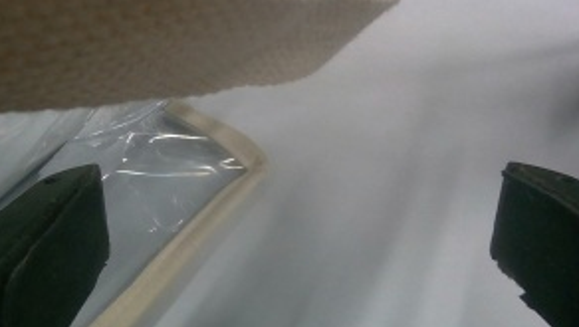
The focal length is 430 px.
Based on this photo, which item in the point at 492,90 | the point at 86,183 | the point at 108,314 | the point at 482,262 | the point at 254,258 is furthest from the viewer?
the point at 492,90

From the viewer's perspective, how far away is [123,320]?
0.133 metres

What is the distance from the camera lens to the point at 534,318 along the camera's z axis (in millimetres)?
176

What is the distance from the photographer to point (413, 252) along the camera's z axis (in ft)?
0.610

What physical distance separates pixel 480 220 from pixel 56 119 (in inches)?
7.89

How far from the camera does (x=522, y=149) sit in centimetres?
24.3

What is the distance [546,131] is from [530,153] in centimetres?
2.7

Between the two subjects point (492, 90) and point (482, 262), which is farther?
point (492, 90)

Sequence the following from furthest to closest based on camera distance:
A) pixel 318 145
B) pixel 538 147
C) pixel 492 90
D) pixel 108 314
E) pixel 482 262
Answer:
pixel 492 90
pixel 538 147
pixel 318 145
pixel 482 262
pixel 108 314

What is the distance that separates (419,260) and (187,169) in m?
0.105

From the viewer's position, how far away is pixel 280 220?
18.3 cm

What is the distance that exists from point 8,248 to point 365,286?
0.137 metres

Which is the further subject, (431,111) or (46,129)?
(431,111)

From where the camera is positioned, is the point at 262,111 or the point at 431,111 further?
the point at 431,111

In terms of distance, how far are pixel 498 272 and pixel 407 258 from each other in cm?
3.9

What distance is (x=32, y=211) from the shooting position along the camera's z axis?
69 millimetres

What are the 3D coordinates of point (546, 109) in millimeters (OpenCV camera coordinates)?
(155, -33, 273)

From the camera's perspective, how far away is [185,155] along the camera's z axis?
0.192m

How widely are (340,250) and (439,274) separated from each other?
4.1 cm

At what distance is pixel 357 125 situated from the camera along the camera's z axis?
23.2 centimetres

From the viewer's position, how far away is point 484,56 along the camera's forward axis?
30.2 cm

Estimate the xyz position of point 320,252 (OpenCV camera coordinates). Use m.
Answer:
(0.012, 0.036, 0.177)

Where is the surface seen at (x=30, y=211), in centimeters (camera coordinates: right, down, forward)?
(-4.4, 0.8, 6.9)
